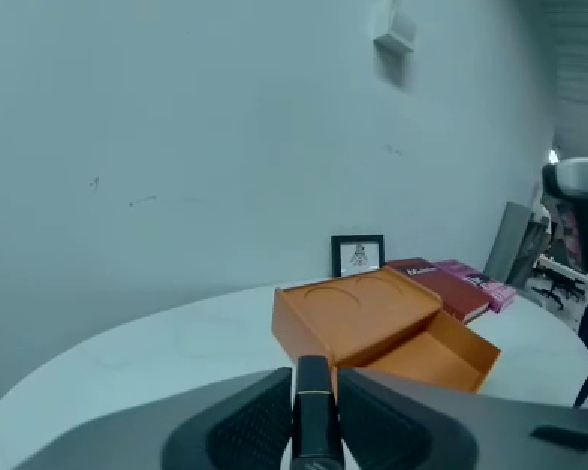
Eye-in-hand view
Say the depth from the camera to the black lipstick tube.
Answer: 80mm
